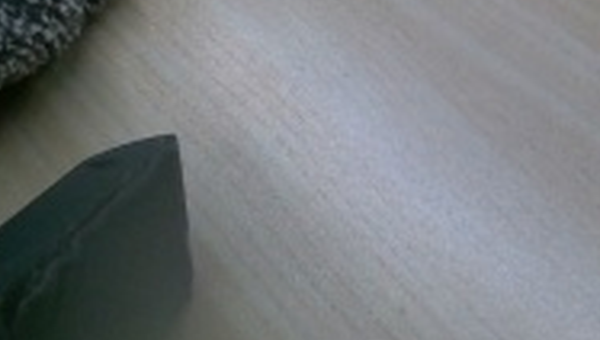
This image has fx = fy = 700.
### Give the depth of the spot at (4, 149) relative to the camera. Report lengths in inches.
4.8 inches

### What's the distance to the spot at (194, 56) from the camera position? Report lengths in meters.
0.123 meters

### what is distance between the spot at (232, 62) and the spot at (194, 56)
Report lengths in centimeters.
0.7 centimeters

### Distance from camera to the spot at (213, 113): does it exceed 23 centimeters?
no

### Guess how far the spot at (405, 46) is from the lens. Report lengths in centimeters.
11.7 centimeters

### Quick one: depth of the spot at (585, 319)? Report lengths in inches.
3.7 inches

